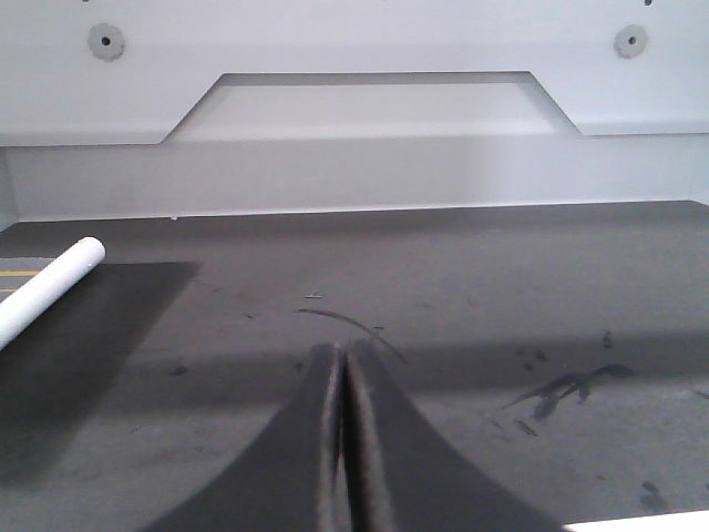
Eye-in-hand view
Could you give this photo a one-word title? Smudges
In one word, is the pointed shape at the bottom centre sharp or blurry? Blurry
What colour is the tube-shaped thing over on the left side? The tube-shaped thing is white.
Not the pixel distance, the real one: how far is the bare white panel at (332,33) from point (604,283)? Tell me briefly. About 55.4 centimeters.
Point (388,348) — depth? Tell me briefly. About 51.5 centimeters.
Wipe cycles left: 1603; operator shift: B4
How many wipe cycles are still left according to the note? 1603 wipe cycles
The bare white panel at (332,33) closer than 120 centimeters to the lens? yes
